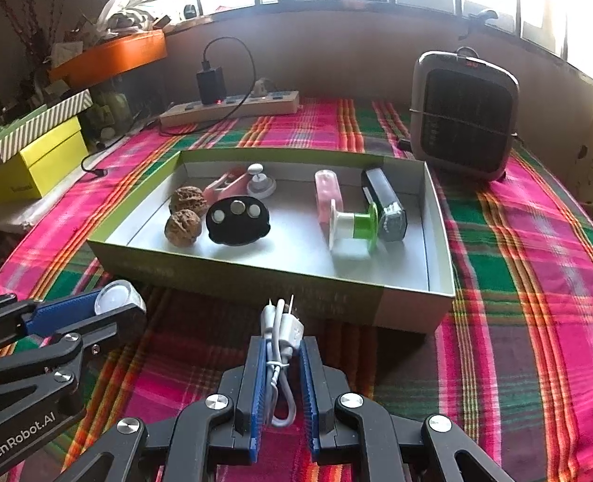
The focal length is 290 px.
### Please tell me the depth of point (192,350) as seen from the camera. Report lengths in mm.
148 millimeters.

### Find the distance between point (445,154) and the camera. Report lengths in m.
0.271 meters.

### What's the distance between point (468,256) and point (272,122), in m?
0.341 meters.

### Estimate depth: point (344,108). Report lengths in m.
0.473 meters.

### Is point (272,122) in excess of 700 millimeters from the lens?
No.

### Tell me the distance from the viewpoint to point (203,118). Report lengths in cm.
46.6 centimeters.

